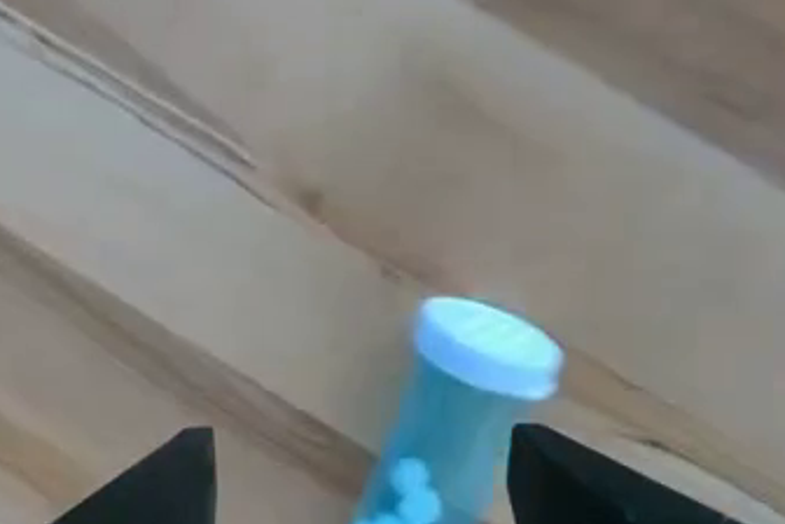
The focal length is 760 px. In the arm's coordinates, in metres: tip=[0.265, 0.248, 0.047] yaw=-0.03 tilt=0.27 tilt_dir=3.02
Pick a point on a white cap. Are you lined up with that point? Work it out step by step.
White cap: at (482, 345)
Going straight down, the gripper lands at: (412, 360)
Offset right in the image ≈ 0.013 m
Offset up in the image ≈ 0.004 m
Image right, in the arm's axes = (cos(yaw), sin(yaw)) = (cos(-0.03), sin(-0.03)) = (1.000, -0.030)
Image up, in the arm's axes = (-sin(yaw), cos(yaw)) = (0.030, 1.000)
Move = offset right * image right + offset up * image up = 0.013 * (1.000, -0.030) + 0.004 * (0.030, 1.000) = (0.013, 0.004) m
New position = tip + move = (0.265, 0.248) + (0.013, 0.004) = (0.278, 0.252) m
Distance to move = sqrt(0.013^2 + 0.004^2) = 0.014 m
Lined up (within 0.02 m)? 0.014 < 0.02, so yes
